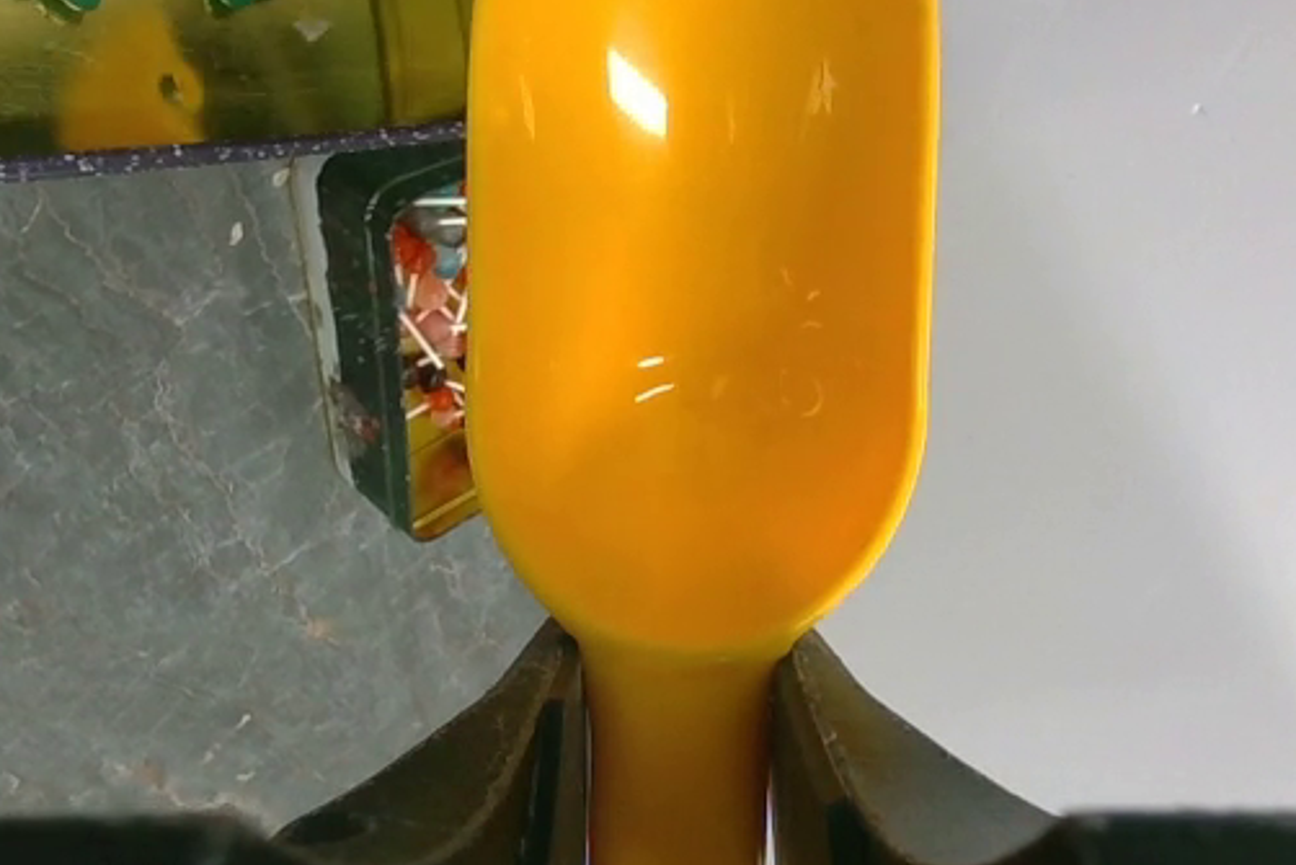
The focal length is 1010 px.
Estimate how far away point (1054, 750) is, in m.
0.716
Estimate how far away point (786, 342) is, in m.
0.115
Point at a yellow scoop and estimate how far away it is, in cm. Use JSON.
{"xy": [703, 37], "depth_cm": 10.7}
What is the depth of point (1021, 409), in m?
0.617
